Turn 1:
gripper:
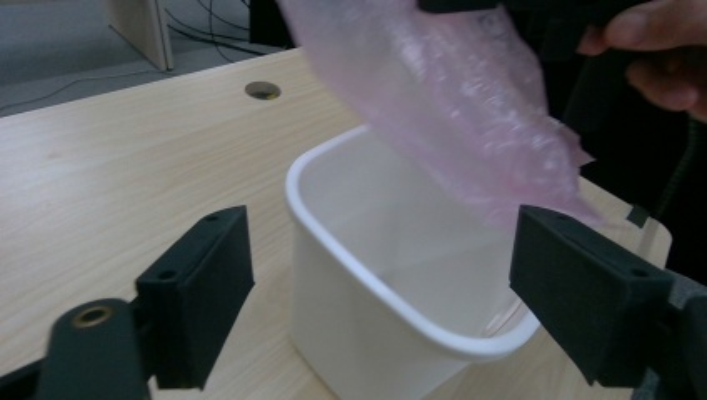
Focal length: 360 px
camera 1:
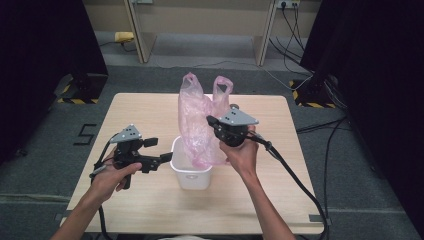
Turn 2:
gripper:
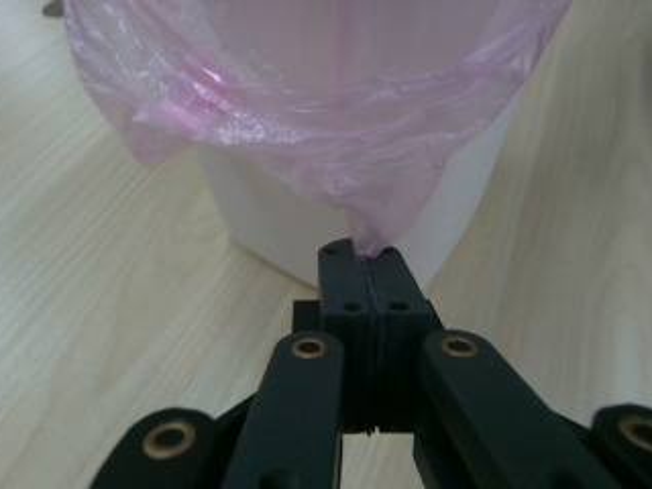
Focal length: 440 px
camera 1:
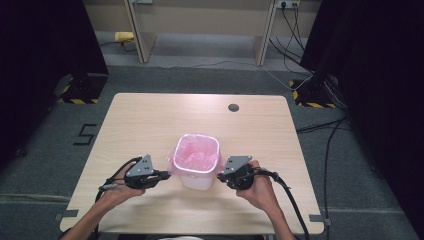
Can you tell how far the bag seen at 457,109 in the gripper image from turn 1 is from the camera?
18.7 cm
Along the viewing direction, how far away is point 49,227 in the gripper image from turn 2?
22.7 cm
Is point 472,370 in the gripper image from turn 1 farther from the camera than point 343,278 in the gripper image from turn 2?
yes
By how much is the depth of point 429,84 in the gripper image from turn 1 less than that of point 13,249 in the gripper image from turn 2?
3.7 cm
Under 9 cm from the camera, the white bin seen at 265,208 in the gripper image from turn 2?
no
